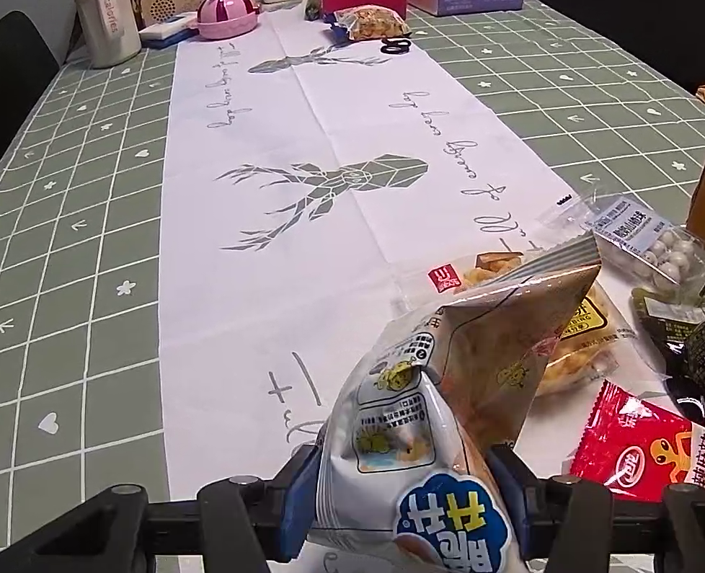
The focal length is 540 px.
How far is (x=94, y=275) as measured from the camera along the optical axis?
1.151ft

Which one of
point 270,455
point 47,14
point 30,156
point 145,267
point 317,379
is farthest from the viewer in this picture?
point 47,14

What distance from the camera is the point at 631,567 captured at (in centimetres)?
18.0

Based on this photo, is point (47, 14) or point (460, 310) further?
point (47, 14)

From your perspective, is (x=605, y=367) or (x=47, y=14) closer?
(x=605, y=367)

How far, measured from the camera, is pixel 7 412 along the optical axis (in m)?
0.273

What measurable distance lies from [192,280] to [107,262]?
0.080 m

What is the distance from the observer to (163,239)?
370 millimetres

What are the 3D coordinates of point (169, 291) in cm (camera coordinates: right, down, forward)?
(-11.6, 0.2, 33.0)

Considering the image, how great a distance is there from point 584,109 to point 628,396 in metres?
0.341

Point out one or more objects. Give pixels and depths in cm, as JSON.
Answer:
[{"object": "green checked cloth", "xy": [47, 252], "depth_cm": 38.0}, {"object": "white-and-blue snack bag", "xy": [450, 419], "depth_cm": 11.5}, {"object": "white runner", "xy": [299, 159], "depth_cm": 42.6}, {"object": "small snack bag", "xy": [372, 22], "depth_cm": 61.7}]

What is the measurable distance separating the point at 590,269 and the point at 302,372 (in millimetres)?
178

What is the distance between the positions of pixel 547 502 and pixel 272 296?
0.777ft

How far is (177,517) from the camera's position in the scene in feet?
0.290

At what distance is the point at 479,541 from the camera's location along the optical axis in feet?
0.338

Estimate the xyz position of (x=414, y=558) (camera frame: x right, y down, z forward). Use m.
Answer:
(0.013, 0.062, 0.111)

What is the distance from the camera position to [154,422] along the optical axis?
0.855 ft

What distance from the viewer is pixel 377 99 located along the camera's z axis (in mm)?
500
